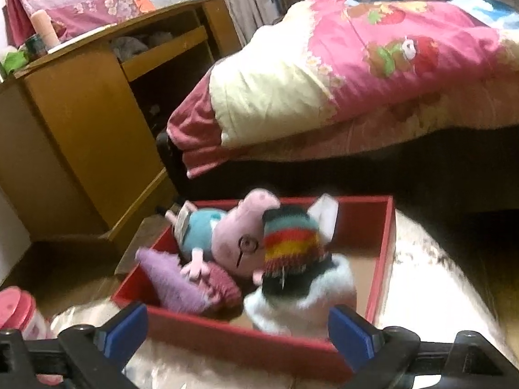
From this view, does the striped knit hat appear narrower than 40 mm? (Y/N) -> N
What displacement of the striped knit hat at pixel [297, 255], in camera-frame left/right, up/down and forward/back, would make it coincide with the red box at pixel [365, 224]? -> 92 mm to the right; 29 mm up; 70 mm forward
